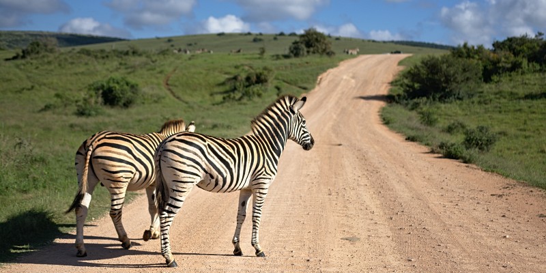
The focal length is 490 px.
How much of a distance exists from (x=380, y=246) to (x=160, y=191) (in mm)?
3408

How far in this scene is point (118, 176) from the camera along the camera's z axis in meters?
6.92

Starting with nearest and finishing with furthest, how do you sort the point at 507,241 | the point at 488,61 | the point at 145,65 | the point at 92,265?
the point at 92,265
the point at 507,241
the point at 488,61
the point at 145,65

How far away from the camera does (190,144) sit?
6.35 m

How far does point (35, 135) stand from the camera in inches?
775

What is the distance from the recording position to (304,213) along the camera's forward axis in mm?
9547

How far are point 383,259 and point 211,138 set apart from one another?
115 inches

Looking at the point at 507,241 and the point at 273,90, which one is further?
the point at 273,90

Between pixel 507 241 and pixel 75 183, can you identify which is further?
pixel 75 183

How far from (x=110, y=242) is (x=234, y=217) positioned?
7.95 feet

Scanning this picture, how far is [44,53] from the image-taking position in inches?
2328

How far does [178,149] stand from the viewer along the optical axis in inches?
246

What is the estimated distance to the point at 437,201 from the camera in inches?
410

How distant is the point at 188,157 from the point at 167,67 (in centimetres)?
4567

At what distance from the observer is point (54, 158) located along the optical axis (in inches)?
601

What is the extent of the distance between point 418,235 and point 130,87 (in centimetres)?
3207

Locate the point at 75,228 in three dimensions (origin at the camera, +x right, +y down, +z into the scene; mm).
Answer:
(-3399, 1579, 8430)

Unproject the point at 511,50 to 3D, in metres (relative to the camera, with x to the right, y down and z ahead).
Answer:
(20.08, -7.21, 41.25)

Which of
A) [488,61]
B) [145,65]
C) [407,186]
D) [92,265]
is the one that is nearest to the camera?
[92,265]

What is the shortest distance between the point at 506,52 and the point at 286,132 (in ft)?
122

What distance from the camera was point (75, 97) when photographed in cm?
3588

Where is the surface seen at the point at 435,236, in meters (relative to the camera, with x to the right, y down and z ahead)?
(2.64, 1.62, 7.95)
